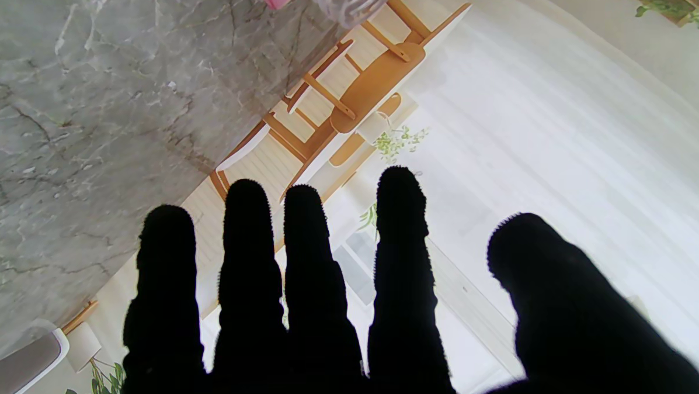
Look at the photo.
Pixel (597, 76) lies at roughly 43.0 centimeters from the camera.
The estimated distance from pixel (672, 232) to pixel (24, 21) is 62.5 centimeters.
By my estimate, pixel (672, 232) is 39.9 centimeters from the camera.
Pixel (27, 201) has a depth from the camera of 24.9 centimeters.
From where the picture was taken, pixel (24, 21) is about 15.0 centimeters away.
In this image, the depth of pixel (535, 130) is roughly 44.2 centimeters.
Pixel (27, 201) and pixel (108, 128) sit about 8.8 centimeters from each other.
